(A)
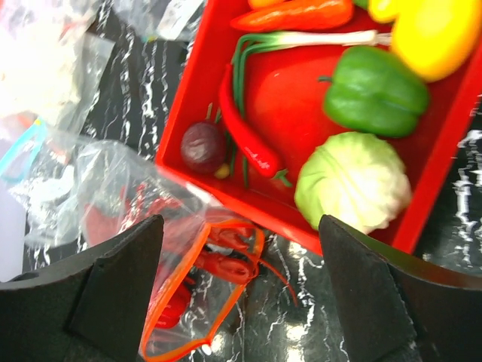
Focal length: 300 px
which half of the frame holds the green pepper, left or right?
right
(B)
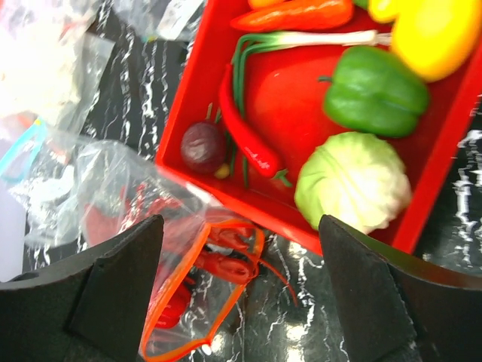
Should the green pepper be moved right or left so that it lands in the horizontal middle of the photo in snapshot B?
left
